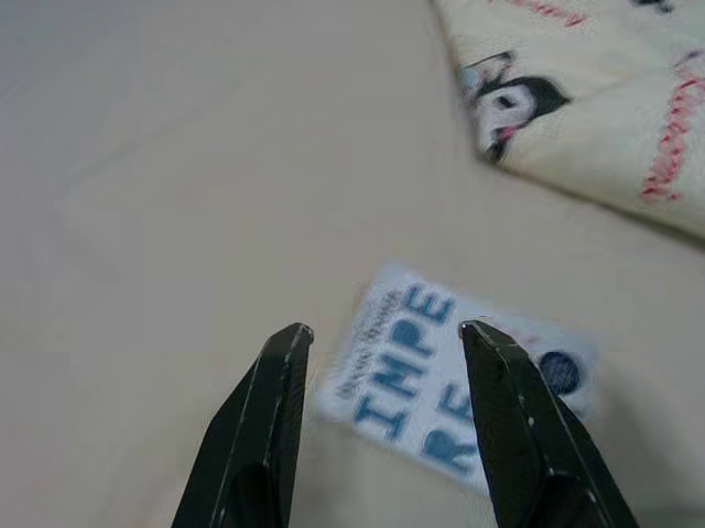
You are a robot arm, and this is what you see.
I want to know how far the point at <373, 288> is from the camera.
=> Estimated at 38.7 cm.
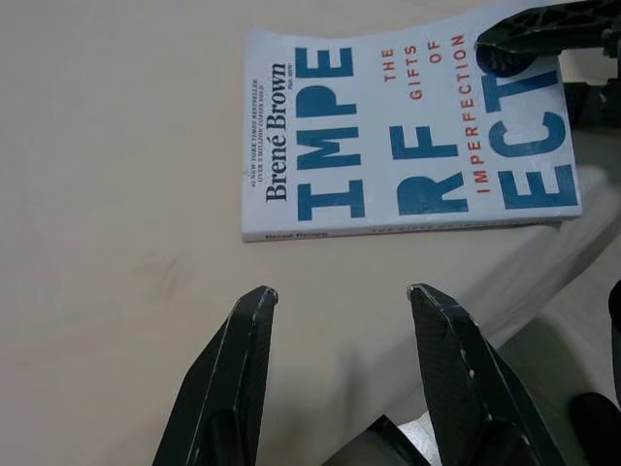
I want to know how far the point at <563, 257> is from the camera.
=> Estimated at 24.2 cm.
